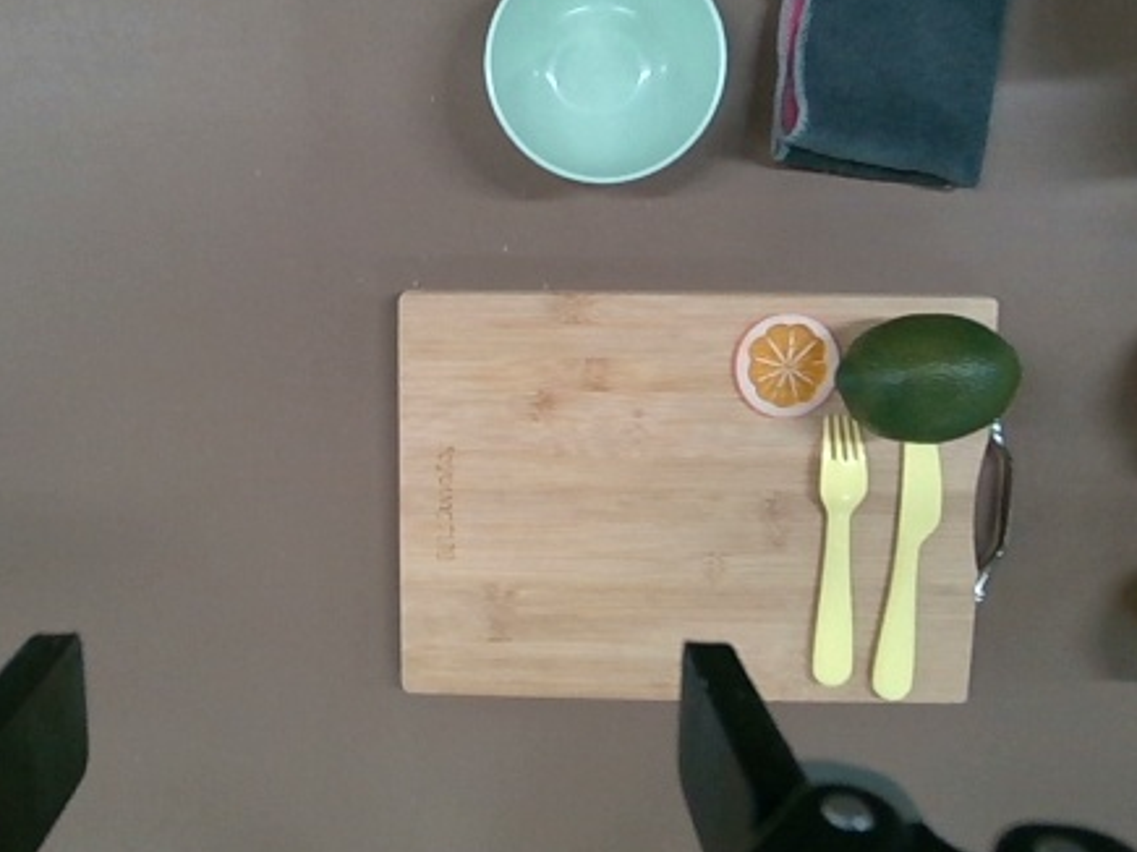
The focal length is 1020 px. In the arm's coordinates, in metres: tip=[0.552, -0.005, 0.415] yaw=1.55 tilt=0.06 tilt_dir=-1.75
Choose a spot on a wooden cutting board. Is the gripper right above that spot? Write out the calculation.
Wooden cutting board: pixel (688, 487)
Spot straight below the gripper: (474, 327)
Error right in the picture ≈ 0.119 m
Error up in the picture ≈ -0.092 m
Picture right, in the arm's axes = (cos(yaw), sin(yaw)) = (cos(1.55), sin(1.55)) = (0.021, 1.000)
Picture up, in the arm's axes = (-sin(yaw), cos(yaw)) = (-1.000, 0.021)
Move = error right * picture right + error up * picture up = 0.119 * (0.021, 1.000) + (-0.092) * (-1.000, 0.021) = (0.094, 0.117) m
New position = tip + move = (0.552, -0.005) + (0.094, 0.117) = (0.646, 0.112) m
Distance to move = sqrt(0.094^2 + 0.117^2) = 0.150 m
Lined up (within 0.02 m)? 0.150 >= 0.02, so no
